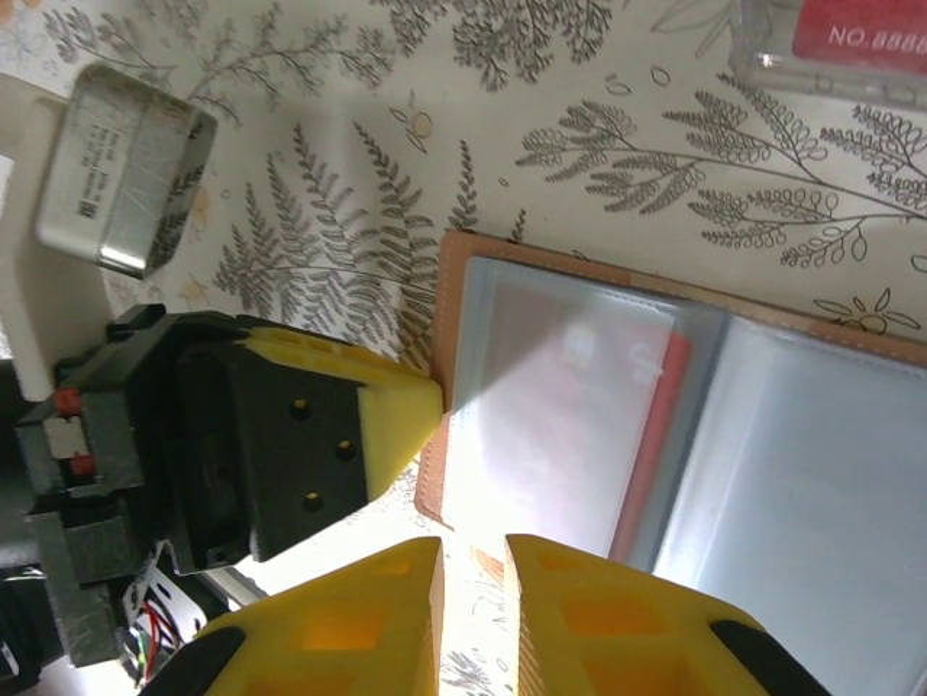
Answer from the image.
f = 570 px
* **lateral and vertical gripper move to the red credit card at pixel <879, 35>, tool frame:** 0.07 m right; 0.08 m up
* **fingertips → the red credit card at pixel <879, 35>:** 0.12 m
